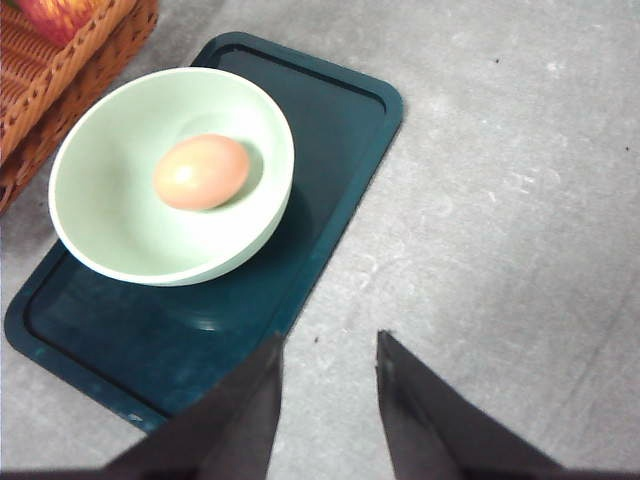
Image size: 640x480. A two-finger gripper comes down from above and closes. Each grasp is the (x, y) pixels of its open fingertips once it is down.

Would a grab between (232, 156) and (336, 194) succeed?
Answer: Yes

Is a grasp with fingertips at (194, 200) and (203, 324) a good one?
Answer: Yes

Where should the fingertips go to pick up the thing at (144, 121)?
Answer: [[200, 316], [202, 192]]

